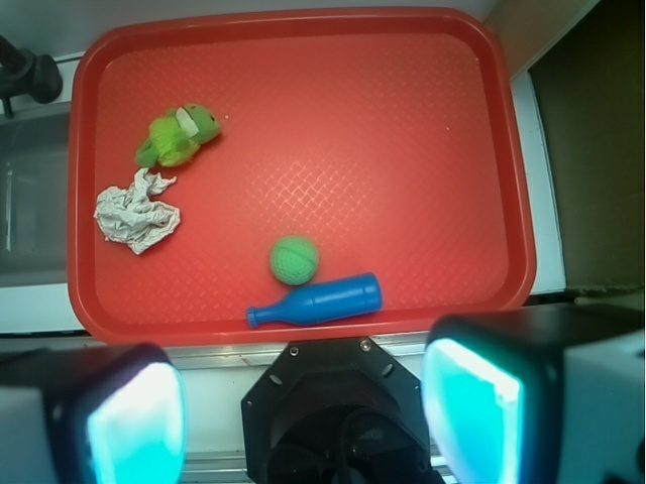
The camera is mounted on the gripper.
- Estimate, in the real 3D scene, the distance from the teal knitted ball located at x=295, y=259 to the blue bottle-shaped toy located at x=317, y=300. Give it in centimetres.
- 3.8 centimetres.
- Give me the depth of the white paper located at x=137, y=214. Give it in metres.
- 0.275 metres.
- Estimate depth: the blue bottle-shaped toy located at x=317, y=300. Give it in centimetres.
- 26.5 centimetres.
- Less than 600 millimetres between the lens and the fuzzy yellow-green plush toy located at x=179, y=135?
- Yes.
